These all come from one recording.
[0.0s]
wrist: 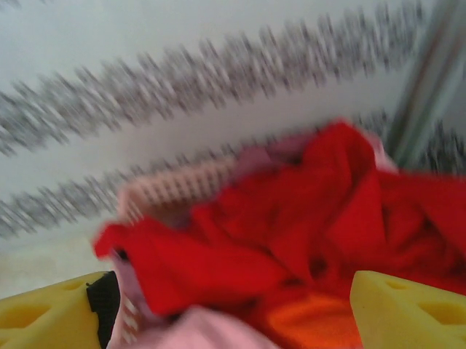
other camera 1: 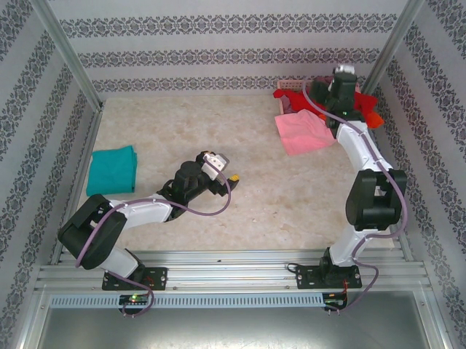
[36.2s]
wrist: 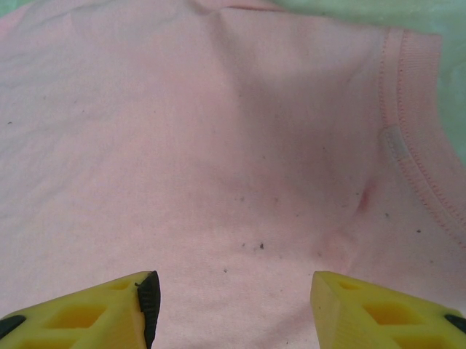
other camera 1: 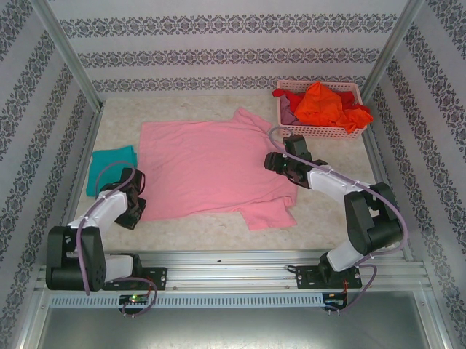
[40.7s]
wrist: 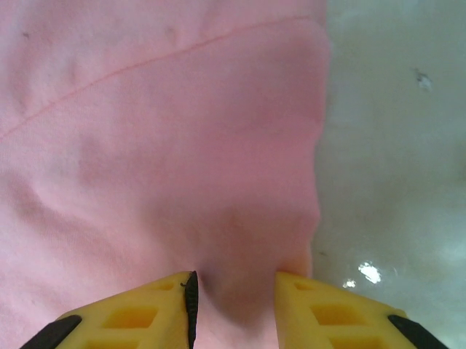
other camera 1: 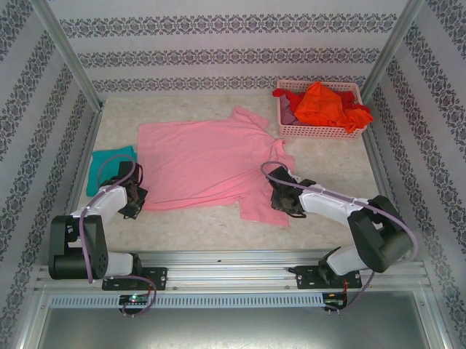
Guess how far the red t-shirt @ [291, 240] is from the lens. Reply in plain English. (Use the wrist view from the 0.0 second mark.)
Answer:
The camera is separated from the red t-shirt @ [291, 240] by 26.1 cm.
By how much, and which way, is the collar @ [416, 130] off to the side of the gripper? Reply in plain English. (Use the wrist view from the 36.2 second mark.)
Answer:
The lateral move that lines the hand up with the collar @ [416, 130] is 9.1 cm right.
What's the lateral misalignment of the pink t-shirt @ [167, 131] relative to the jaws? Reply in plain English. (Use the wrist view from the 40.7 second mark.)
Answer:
The TCP must translate sideways to align with the pink t-shirt @ [167, 131], by 2.2 cm left.
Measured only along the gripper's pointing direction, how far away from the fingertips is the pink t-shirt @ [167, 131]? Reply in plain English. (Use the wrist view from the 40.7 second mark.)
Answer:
Looking down the gripper's axis, the fingertips are behind the pink t-shirt @ [167, 131] by 2.4 cm.
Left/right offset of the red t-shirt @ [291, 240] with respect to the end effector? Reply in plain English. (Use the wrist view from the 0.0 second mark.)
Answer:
The left-right offset of the red t-shirt @ [291, 240] with respect to the end effector is 5.3 cm right.
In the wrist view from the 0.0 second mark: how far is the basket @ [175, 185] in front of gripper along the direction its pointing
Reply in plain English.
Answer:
The gripper's remaining advance to be level with the basket @ [175, 185] is 27.3 cm.
